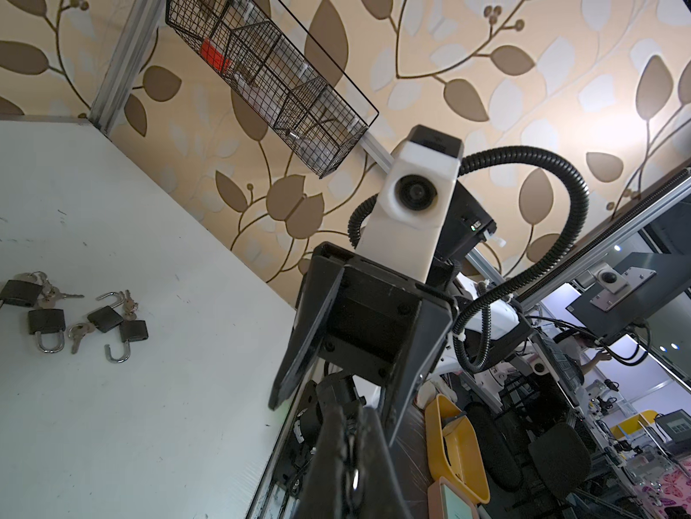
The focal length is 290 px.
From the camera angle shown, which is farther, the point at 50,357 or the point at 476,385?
the point at 476,385

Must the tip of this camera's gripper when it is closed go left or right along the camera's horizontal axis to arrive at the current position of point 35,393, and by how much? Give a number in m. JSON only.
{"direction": "left", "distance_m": 0.354}

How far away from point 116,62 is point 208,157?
0.250 meters

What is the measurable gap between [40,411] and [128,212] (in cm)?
36.4

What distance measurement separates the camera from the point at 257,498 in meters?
0.422

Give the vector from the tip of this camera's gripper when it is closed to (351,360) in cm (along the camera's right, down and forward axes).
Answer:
(0.2, 1.2, 9.8)

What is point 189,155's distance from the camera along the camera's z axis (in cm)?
73.7

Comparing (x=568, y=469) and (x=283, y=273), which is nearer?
(x=283, y=273)

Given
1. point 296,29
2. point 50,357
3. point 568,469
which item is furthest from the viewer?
point 568,469

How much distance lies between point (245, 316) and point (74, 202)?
13.83 inches

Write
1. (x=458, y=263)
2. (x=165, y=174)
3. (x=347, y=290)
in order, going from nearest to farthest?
(x=347, y=290) → (x=458, y=263) → (x=165, y=174)

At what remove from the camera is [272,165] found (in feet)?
2.339

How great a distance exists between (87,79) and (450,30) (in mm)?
770

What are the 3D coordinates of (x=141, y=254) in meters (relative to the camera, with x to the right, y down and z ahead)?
(-0.378, -0.009, 0.549)

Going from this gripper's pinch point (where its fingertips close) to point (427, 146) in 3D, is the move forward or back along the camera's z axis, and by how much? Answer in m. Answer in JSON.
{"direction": "forward", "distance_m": 0.049}

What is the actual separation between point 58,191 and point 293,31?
1.690ft

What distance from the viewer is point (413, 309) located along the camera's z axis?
17.2 cm

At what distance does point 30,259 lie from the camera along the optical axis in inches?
16.61

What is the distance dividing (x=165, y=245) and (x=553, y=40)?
844mm

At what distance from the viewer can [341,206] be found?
71.7 centimetres

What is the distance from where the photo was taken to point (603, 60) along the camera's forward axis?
1.735 ft

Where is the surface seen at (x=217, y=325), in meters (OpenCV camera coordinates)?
(-0.245, 0.119, 0.561)

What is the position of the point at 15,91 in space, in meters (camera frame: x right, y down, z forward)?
(-0.608, -0.289, 0.552)

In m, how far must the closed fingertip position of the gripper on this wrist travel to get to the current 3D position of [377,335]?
0.096

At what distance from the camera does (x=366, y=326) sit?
0.188 metres

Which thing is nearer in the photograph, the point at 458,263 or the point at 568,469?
the point at 458,263

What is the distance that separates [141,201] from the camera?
2.076 feet
